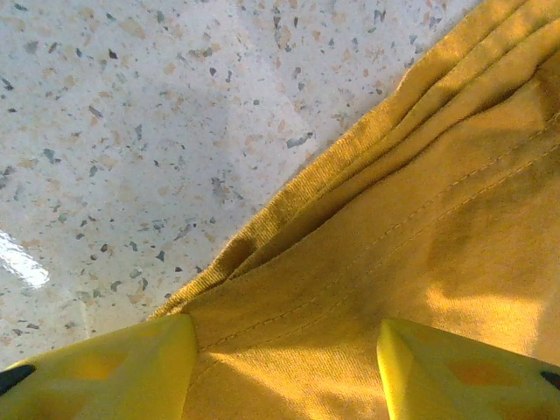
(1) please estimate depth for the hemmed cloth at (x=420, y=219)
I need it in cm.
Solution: Its depth is about 10.1 cm.
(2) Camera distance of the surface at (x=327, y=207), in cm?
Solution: The depth is 9.5 cm.
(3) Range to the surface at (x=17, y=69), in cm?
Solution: It's roughly 7.2 cm from the lens.
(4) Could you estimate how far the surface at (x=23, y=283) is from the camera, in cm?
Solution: Depth: 8.1 cm.
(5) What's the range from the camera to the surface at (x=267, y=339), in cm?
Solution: Depth: 9.7 cm.
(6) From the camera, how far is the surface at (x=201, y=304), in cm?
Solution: About 9.0 cm.
